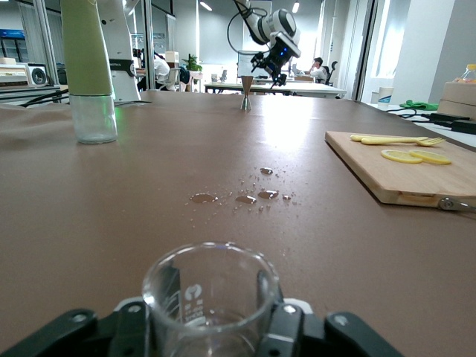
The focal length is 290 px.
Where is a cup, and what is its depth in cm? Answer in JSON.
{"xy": [210, 293], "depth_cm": 14.3}
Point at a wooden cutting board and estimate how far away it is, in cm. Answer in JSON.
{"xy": [422, 184], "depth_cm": 33.5}
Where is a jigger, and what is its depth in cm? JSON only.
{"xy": [247, 79], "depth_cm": 99.5}
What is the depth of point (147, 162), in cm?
42.3
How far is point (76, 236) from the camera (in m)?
0.24
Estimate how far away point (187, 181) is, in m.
0.36
